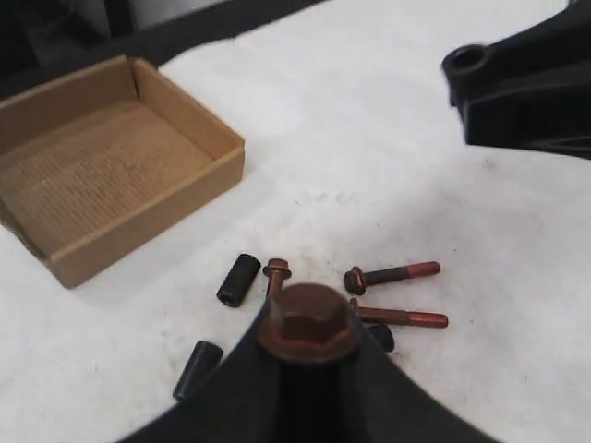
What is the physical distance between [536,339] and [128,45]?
454 millimetres

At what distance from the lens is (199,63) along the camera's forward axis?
46.9 centimetres

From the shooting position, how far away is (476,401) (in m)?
0.284

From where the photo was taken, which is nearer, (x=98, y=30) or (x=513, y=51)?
(x=513, y=51)

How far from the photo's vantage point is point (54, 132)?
1.258 feet

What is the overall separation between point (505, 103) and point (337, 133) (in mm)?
272

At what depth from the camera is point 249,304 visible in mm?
307

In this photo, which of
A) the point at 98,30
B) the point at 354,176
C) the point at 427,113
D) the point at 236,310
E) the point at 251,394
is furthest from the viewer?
the point at 98,30

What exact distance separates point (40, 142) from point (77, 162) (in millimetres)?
39

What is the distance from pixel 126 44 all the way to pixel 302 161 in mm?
234

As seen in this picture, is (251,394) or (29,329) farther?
(29,329)

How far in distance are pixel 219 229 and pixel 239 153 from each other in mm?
59

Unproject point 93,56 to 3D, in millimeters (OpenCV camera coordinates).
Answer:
(-201, -144, 458)

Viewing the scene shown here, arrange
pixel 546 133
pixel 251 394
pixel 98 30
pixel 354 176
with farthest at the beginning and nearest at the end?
pixel 98 30 > pixel 354 176 > pixel 546 133 > pixel 251 394

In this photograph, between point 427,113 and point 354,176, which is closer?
point 354,176

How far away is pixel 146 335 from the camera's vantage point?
0.939ft

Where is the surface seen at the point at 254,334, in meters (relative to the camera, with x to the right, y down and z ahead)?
(-0.009, 0.027, 0.093)

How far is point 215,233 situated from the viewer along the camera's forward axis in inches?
13.38

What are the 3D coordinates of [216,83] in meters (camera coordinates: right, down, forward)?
(-0.079, -0.117, 0.453)

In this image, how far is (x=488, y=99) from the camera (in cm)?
15.9

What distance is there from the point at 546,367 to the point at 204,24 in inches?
18.22

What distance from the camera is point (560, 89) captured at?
0.152 metres

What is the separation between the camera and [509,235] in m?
0.370
